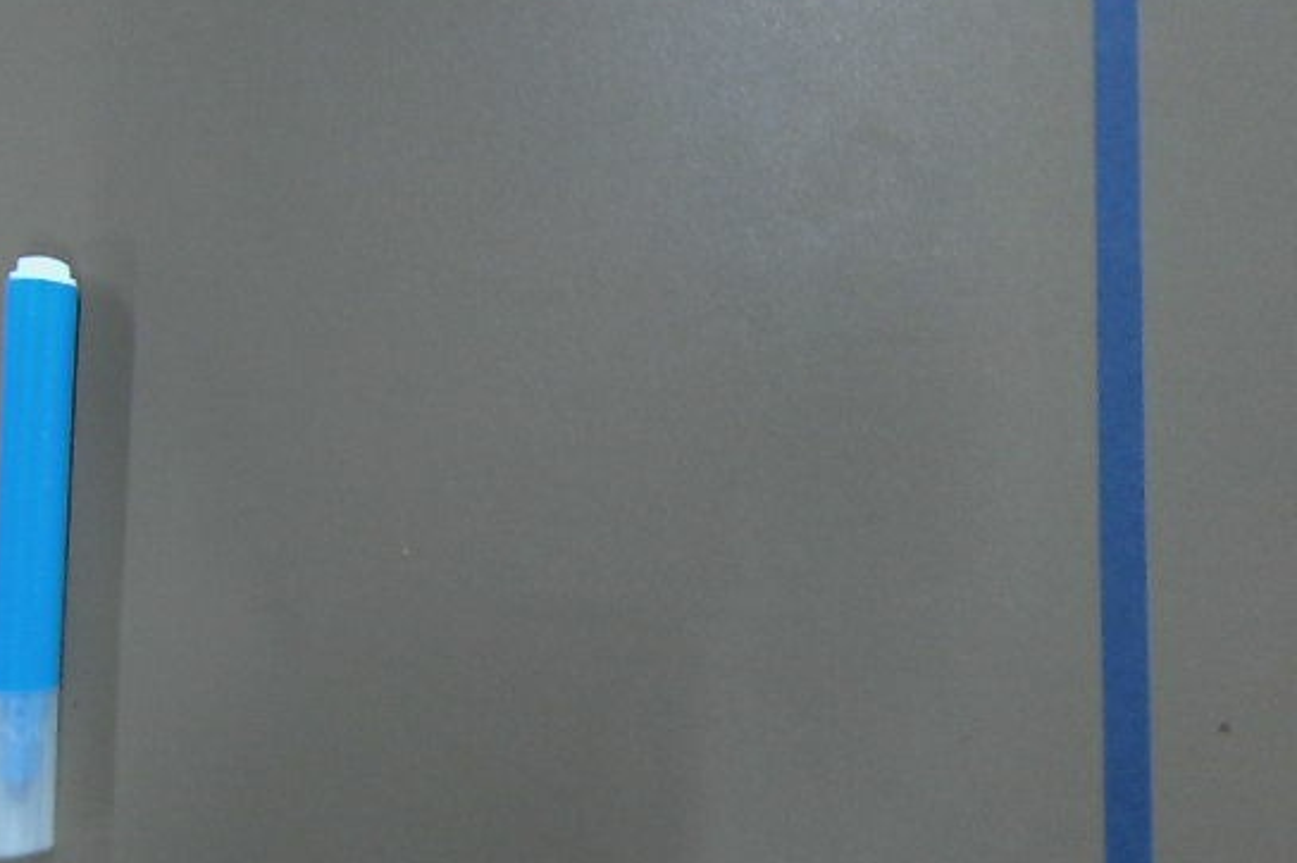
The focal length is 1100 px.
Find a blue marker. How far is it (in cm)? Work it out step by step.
Position in the image: (39, 294)
Edge pixels: (15, 856), (44, 258)
Span in pixels = √((44 - 15)² + (856 - 258)²) = 599 px
Physical span ≈ 13.6 cm
Distance = focal length × physical span / span in pixels = 1100 × 13.6 / 599 = 25.0 cm
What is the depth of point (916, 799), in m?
0.244
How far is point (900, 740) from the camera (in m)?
0.245
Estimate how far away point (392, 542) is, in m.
0.257
